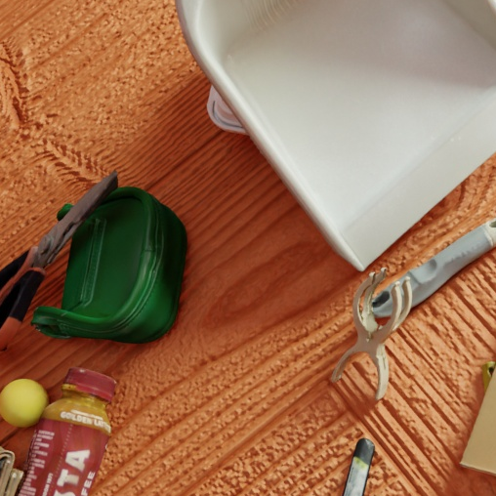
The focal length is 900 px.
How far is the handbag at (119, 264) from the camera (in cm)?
75.8
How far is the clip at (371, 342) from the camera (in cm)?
70.0
